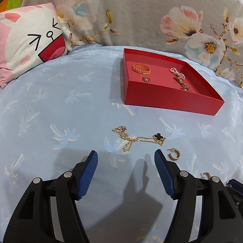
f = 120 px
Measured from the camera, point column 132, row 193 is 107 millimetres away.
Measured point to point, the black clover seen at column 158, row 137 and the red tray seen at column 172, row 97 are 81 millimetres apart.
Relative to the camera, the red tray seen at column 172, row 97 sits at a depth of 190 millimetres.
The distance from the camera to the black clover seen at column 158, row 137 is 163 millimetres.
